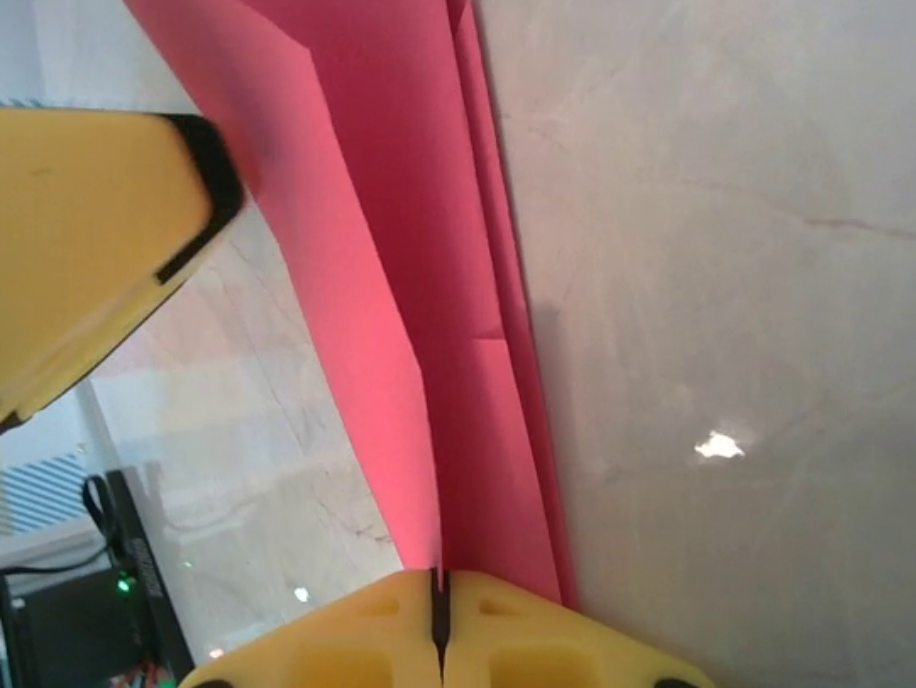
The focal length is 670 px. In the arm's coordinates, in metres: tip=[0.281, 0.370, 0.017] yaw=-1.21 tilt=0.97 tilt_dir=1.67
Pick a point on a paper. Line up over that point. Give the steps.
Paper: pixel (332, 61)
Going straight down, the gripper lands at: (486, 588)
Gap right in the picture ≈ -0.008 m
Gap up in the picture ≈ 0.072 m
Picture right, in the arm's axes = (cos(yaw), sin(yaw)) = (cos(-1.21), sin(-1.21)) = (0.353, -0.936)
Picture up, in the arm's axes = (-sin(yaw), cos(yaw)) = (0.936, 0.353)
Move = gap right × picture right + gap up × picture up = -0.008 × (0.353, -0.936) + 0.072 × (0.936, 0.353) = (0.065, 0.033) m
New position = tip + move = (0.281, 0.370) + (0.065, 0.033) = (0.346, 0.403) m
Distance to move = √(0.065² + 0.033²) = 0.073 m
Lined up before the move (within 0.02 m)? 0.073 ≥ 0.02, so no
